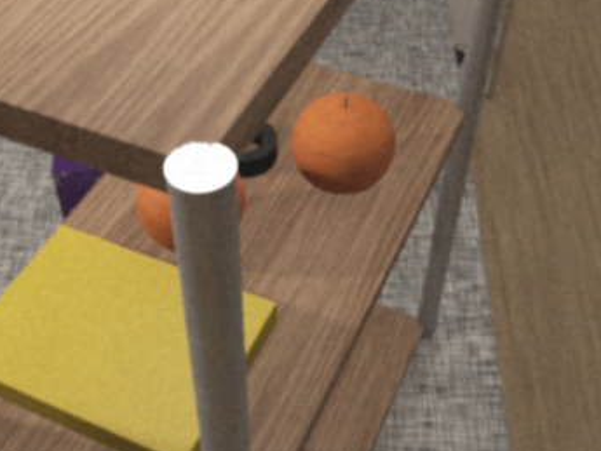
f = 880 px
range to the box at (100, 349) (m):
0.563
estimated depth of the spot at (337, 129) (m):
0.643
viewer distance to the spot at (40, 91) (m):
0.291
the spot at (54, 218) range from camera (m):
1.119
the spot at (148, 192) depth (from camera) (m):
0.607
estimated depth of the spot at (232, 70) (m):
0.300
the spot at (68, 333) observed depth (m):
0.570
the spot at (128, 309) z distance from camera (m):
0.585
